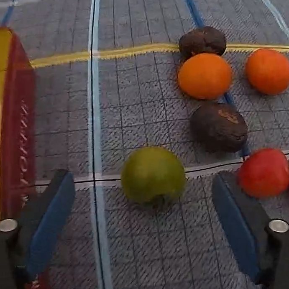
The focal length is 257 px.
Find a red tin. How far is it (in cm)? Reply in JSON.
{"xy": [17, 116], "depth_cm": 14.7}
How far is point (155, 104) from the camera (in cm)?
19.0
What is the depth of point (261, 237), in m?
0.07
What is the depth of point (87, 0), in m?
0.26
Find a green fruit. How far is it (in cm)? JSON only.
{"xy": [153, 174], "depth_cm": 13.0}
